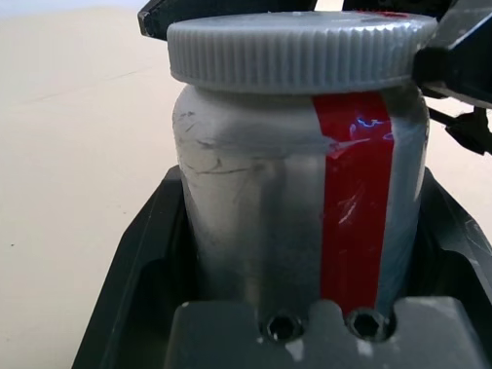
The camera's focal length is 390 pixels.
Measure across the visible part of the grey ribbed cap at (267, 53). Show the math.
Real span ≈ 4.7 cm
Edge pixels: (169, 53), (416, 53)
Span in the image = 416 - 169 = 247 px
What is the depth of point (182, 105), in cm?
7.9
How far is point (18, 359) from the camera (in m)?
0.170
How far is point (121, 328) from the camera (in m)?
0.066
